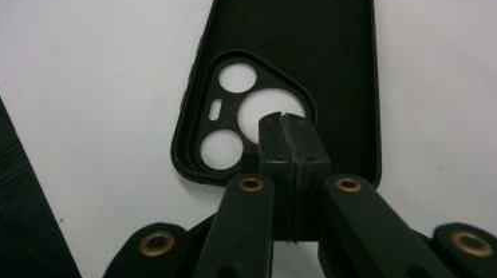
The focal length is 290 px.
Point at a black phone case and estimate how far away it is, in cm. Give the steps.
Location: (288, 27)
Edges: (190, 72), (375, 72)
Size in the image = 375 − 190 = 185 px
Real size ≈ 8.7 cm
Depth = focal length × real size / size in the image = 290 × 8.7 / 185 = 13.6 cm
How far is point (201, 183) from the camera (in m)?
0.117
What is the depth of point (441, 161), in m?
0.116
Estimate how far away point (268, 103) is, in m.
0.131
